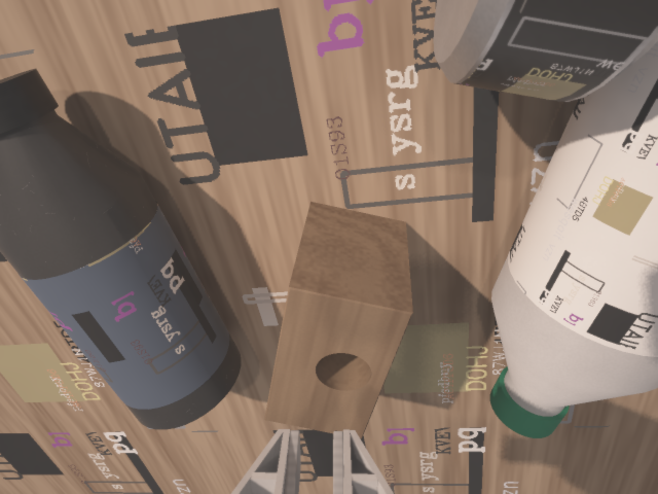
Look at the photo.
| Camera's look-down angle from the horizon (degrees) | 55 |
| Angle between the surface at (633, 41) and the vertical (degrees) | 55 |
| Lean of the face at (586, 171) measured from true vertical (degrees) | 21 |
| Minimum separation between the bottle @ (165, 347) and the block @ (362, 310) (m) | 0.02 |
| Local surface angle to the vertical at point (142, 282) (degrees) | 36 |
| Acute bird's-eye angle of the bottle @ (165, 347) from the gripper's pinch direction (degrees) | 74 |
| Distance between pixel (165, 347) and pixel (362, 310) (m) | 0.09 |
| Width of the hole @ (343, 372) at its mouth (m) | 0.02 |
